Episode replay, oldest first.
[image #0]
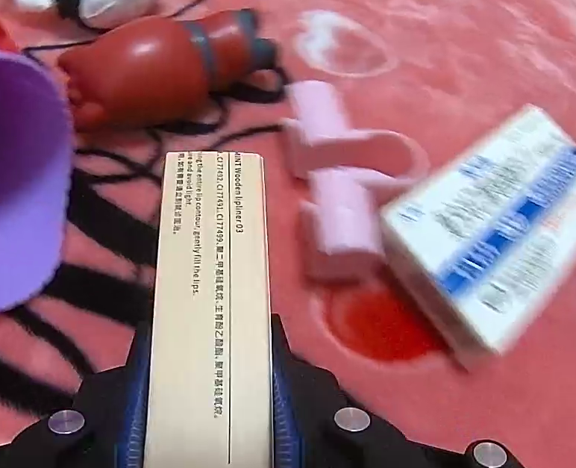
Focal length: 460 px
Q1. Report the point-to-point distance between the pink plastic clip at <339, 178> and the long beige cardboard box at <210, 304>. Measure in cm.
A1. 6cm

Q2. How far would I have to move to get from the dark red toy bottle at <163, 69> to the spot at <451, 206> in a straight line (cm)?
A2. 11cm

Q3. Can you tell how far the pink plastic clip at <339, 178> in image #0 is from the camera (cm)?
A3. 14cm

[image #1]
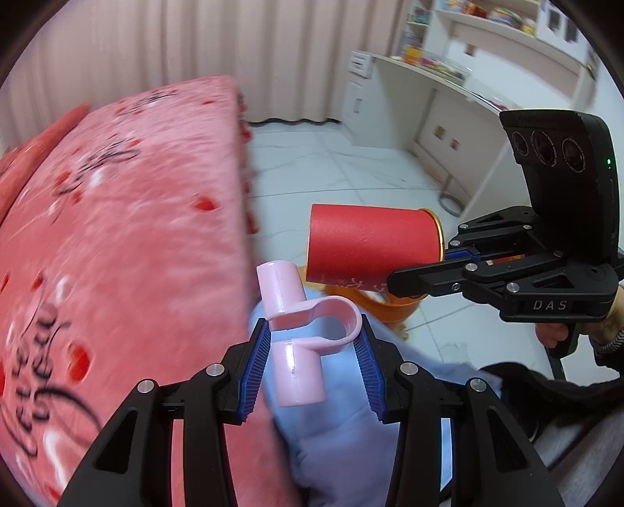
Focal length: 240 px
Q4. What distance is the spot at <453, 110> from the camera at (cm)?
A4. 116cm

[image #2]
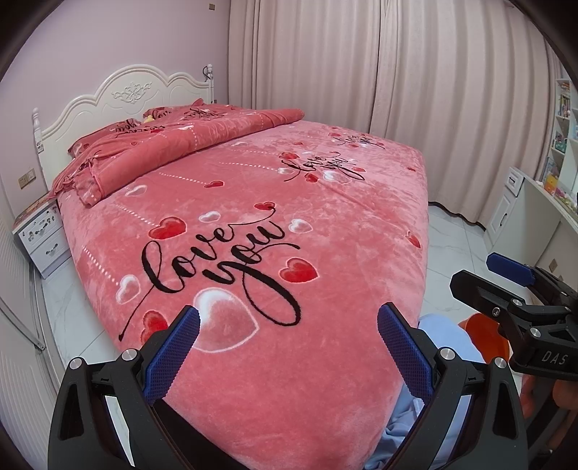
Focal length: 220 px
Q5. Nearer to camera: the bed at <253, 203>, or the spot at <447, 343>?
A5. The spot at <447, 343>

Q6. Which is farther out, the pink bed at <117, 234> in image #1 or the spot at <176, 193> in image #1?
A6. The spot at <176, 193> in image #1

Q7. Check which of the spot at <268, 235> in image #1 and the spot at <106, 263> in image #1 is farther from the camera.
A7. The spot at <268, 235> in image #1

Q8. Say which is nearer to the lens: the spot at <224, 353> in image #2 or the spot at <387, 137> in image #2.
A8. The spot at <224, 353> in image #2

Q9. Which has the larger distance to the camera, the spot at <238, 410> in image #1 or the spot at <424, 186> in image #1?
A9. The spot at <424, 186> in image #1

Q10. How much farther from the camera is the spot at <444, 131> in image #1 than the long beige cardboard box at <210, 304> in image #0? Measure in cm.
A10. 121cm

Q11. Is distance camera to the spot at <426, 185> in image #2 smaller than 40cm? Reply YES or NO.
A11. NO

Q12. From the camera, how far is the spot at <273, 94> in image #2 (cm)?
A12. 183cm

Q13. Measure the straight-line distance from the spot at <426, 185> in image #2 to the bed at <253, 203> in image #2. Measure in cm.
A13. 74cm

